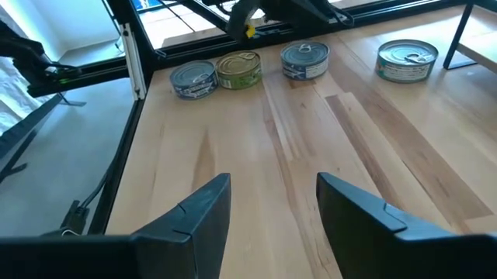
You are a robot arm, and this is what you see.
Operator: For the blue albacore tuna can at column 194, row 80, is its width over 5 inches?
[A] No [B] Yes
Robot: [A]
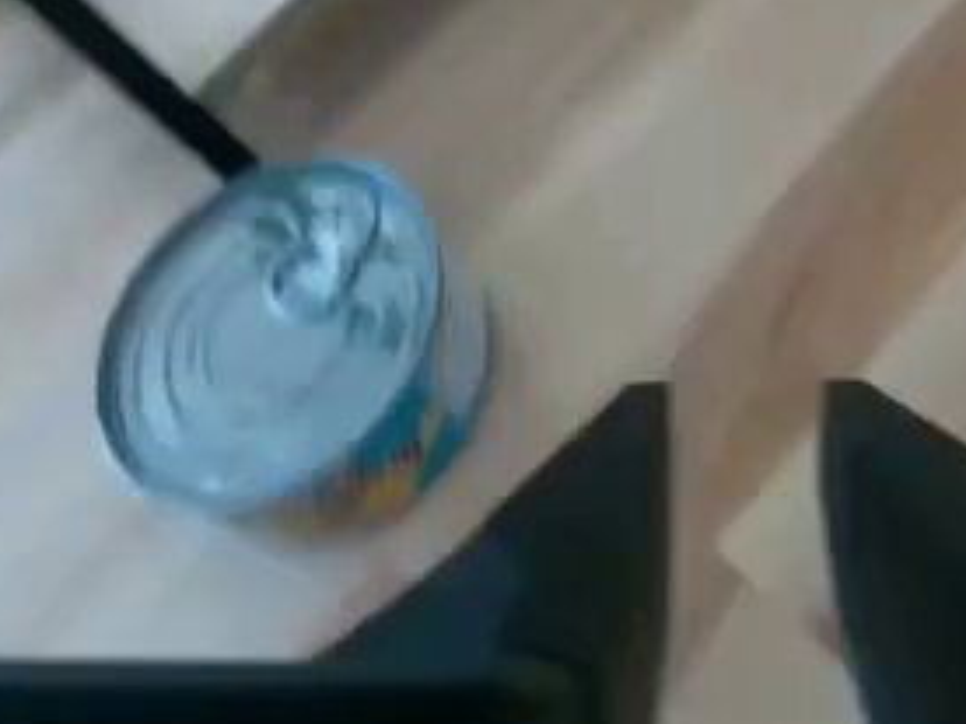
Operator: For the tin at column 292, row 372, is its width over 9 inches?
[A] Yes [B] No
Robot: [B]
